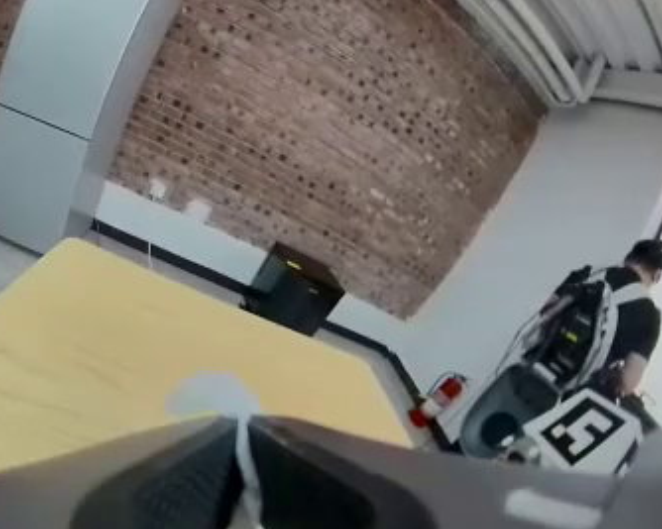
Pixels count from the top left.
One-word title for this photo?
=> Workspace
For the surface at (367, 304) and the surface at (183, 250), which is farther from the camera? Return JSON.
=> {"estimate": "surface at (367, 304)"}
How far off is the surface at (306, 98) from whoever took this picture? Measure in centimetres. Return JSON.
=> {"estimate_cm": 170}
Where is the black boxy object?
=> It is on the floor next to the brick wall.
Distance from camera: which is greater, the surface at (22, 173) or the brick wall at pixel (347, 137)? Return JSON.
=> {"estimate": "brick wall at pixel (347, 137)"}
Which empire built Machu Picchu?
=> The Inca Empire
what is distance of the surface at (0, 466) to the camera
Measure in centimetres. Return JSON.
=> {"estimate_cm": 9}
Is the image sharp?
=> No, it looks soft and somewhat blurry.
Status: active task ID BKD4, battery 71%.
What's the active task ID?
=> BKD4
